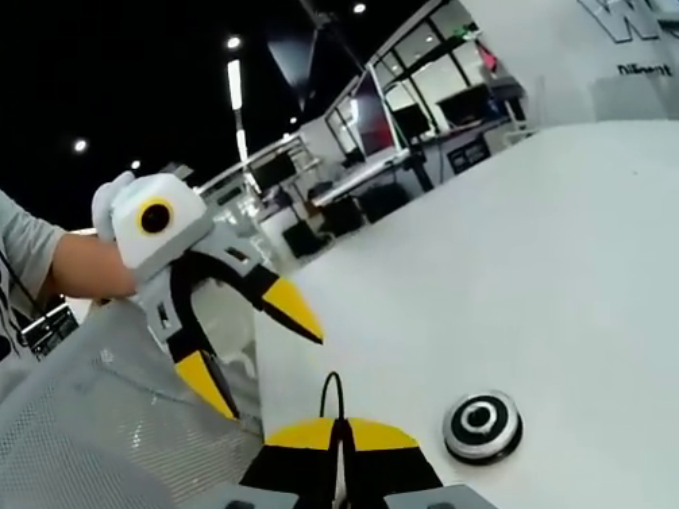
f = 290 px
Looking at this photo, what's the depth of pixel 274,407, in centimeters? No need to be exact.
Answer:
23 cm
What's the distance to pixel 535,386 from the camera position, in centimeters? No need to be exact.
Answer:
12 cm
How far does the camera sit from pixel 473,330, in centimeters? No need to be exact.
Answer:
20 cm
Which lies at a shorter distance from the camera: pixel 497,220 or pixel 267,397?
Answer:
pixel 267,397
